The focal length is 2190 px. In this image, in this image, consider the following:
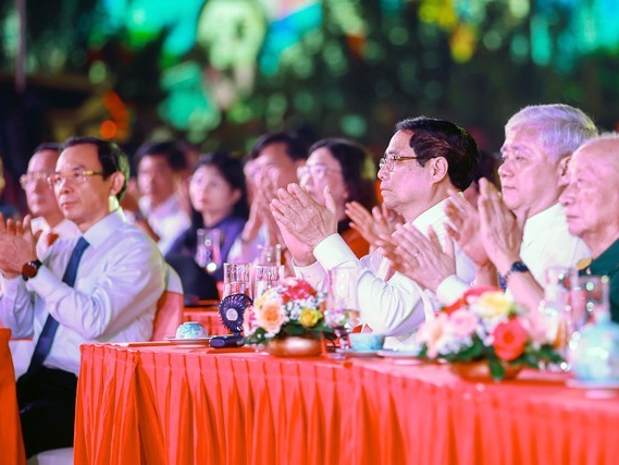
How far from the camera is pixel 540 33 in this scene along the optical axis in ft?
69.3

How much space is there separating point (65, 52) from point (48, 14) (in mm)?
425

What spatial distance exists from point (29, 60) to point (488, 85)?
15.1 ft

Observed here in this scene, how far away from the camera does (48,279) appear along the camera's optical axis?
8.07 metres

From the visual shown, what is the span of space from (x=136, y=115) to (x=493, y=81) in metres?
3.88

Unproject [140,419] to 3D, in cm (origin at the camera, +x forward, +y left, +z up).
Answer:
(668, 51, -57)

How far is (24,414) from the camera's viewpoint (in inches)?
310

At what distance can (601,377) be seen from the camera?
446 cm

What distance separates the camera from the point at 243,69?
23.2m

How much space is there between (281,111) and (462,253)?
52.7ft

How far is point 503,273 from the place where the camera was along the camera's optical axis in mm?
5423

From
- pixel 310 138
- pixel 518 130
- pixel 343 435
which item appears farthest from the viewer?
pixel 310 138

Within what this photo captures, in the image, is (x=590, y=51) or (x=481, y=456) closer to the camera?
(x=481, y=456)

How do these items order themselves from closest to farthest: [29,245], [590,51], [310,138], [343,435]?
[343,435]
[29,245]
[310,138]
[590,51]

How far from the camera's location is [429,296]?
6.07 m

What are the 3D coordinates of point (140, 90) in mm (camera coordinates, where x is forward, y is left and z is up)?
(22932, 1769, 1483)

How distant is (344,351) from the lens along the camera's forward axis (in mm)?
5907

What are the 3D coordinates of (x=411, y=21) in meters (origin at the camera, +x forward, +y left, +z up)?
(22.31, -1.04, 2.15)

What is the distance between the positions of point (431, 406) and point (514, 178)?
209 cm

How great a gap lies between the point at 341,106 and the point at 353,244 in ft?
42.7

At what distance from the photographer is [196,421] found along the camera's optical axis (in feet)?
20.3

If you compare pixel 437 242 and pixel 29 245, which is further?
pixel 29 245

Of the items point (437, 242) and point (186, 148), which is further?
point (186, 148)
